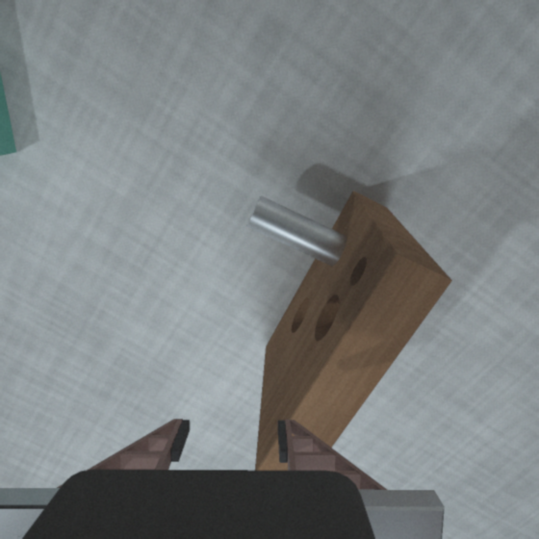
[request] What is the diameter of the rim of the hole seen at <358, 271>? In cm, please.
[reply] 1.3
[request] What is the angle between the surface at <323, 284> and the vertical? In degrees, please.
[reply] 0
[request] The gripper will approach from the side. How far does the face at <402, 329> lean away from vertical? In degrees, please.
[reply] 90
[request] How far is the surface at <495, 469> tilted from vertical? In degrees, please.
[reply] 90
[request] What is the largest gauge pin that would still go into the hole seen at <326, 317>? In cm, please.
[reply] 2.2
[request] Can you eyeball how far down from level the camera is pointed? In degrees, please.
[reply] 67
